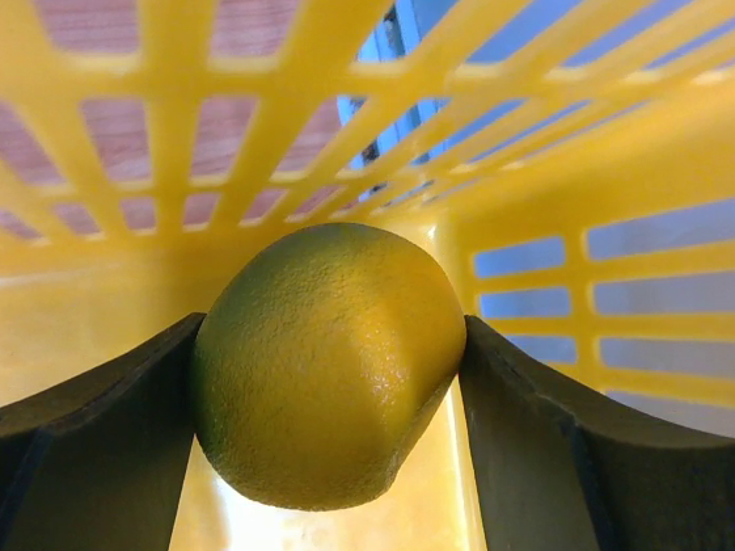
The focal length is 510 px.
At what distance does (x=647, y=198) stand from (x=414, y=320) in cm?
6.0

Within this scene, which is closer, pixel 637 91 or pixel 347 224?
pixel 637 91

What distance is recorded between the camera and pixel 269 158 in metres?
0.096

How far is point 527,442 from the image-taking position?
0.297 ft

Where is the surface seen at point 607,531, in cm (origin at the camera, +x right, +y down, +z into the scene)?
(3.0, 3.2, 6.5)

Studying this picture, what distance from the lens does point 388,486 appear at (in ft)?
0.385

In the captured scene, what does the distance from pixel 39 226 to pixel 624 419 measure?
0.128 metres

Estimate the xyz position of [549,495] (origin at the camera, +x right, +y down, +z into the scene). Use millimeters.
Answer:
(28, 34, 81)

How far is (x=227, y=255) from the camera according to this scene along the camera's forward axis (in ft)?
0.527

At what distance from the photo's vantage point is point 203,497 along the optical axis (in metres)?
0.157

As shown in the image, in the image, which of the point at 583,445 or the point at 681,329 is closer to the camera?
the point at 583,445

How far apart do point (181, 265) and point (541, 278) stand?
4.31 inches

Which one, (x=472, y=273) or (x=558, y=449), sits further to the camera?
(x=472, y=273)

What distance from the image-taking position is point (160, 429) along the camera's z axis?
10.8 centimetres

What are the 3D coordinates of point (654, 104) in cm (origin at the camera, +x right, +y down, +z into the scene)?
(5.8, -3.5, 10.3)

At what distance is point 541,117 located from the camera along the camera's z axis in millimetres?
98

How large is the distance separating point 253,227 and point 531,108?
0.090 metres

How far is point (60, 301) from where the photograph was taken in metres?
0.141

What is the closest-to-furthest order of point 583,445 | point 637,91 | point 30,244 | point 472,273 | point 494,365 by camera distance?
point 583,445 → point 637,91 → point 494,365 → point 30,244 → point 472,273

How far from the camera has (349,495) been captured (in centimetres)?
11.0

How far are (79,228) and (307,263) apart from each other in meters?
0.064

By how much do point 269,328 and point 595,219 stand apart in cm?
8.6

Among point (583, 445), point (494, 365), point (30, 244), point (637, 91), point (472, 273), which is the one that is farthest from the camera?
point (472, 273)
